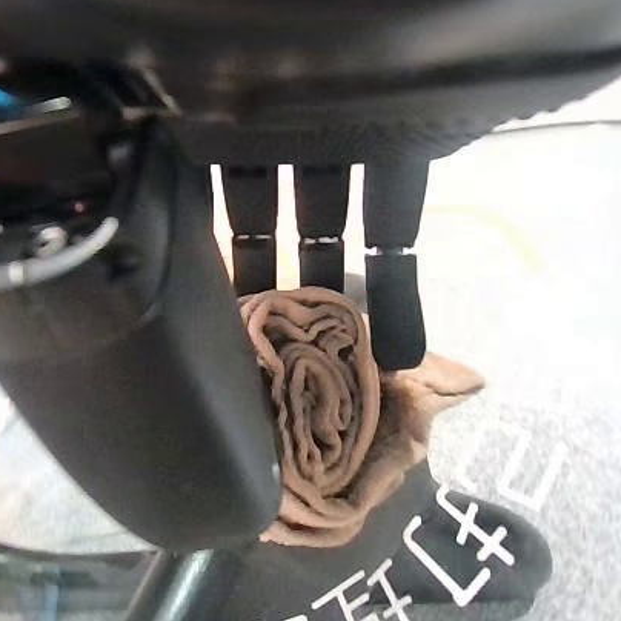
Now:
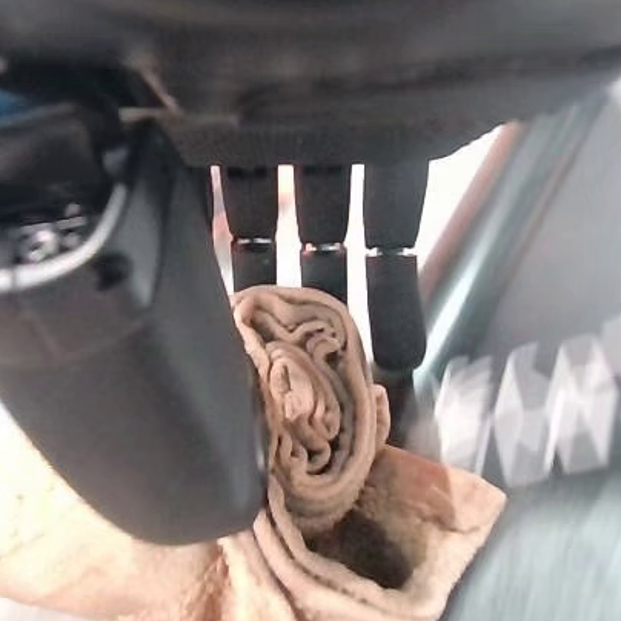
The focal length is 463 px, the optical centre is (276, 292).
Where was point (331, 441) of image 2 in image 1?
moved
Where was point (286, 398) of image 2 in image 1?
moved
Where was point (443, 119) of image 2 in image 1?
on the gripper
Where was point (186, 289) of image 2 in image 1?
on the gripper
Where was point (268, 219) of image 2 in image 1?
on the gripper
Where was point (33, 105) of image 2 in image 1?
on the gripper
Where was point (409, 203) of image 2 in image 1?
on the gripper
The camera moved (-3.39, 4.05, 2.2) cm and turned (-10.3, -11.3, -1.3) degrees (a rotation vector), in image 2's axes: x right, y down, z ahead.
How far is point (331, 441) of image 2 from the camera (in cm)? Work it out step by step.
Match in image 1: it moved, so can't triangulate
Depth ≈ 10.4 cm
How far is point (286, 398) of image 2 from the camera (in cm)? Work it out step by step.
Match in image 1: it moved, so can't triangulate
Depth ≈ 10.0 cm
